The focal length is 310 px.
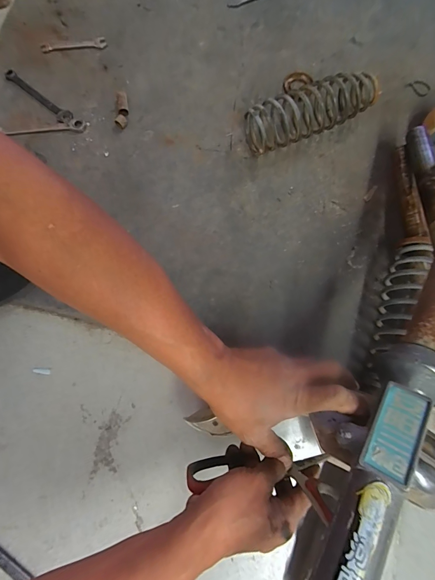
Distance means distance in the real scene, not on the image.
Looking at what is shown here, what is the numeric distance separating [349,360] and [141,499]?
0.358 meters

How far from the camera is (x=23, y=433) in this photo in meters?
0.446

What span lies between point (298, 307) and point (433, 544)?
1.208ft

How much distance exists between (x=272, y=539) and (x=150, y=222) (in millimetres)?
442

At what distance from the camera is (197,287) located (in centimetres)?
48.0

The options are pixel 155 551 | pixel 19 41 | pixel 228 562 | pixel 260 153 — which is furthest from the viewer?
pixel 19 41

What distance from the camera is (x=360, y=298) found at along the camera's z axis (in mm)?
483

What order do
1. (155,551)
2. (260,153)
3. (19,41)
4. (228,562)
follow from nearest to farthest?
(155,551), (228,562), (260,153), (19,41)

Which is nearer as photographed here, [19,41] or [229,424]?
[229,424]

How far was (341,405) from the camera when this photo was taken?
0.274m

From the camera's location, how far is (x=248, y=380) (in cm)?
29.3

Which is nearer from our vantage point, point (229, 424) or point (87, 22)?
point (229, 424)

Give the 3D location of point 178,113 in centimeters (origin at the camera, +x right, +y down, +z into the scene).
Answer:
(-7.0, -31.9, 55.3)

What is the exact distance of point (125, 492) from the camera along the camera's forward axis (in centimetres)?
42.8

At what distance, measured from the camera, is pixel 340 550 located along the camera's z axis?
0.709ft

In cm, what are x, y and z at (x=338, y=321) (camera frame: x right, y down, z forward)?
(18.7, 4.9, 47.4)

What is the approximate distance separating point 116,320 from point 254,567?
1.337 ft

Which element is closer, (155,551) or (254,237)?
(155,551)

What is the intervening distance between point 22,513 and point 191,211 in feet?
1.652

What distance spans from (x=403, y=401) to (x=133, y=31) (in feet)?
2.480

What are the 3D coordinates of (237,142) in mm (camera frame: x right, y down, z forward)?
(36, -262, 546)

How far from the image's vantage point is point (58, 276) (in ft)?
0.705

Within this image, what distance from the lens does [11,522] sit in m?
0.423
